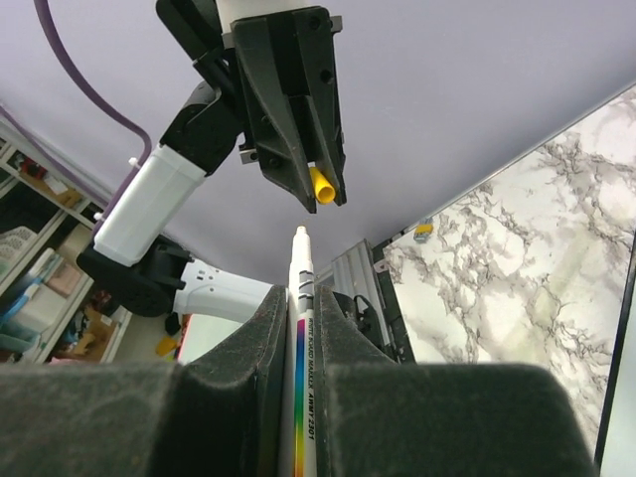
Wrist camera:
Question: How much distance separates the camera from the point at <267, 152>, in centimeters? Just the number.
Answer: 27.0

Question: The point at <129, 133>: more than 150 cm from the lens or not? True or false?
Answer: False

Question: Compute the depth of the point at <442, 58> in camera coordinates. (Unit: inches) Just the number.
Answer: 25.1

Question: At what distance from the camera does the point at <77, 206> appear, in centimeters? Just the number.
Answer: 234.7

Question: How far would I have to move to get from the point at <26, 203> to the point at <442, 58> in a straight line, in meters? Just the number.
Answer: 2.526

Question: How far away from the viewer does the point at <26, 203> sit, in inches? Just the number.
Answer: 89.2

